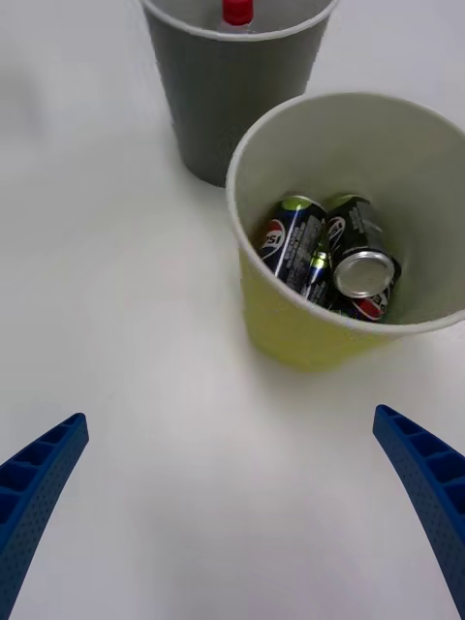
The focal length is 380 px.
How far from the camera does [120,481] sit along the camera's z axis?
15.34 inches

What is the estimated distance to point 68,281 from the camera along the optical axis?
1.539 ft

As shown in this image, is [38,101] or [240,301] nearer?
[240,301]

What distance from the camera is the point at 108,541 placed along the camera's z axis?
0.369 m

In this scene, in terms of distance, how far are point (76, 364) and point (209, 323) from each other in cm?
16.0

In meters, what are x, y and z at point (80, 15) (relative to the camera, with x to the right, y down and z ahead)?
(-0.252, -0.508, 0.643)

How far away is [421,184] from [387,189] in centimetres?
3.3

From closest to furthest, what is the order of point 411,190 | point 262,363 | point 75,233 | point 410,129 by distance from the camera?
point 410,129, point 411,190, point 262,363, point 75,233

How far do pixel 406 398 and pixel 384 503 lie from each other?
0.116 meters

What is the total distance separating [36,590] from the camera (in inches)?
13.68

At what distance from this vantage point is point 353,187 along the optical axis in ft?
1.269

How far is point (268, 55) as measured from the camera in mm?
347

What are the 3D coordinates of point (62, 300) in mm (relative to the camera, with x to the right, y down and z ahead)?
(-201, -15, 459)

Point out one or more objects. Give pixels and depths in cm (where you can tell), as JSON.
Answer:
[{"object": "gray bin", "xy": [229, 97], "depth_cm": 39.5}, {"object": "green bin", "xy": [291, 334]}]

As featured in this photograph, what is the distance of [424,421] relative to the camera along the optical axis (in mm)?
425

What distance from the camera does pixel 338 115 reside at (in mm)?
323

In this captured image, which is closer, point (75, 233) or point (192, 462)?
point (192, 462)

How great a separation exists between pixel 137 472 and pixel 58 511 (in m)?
0.082
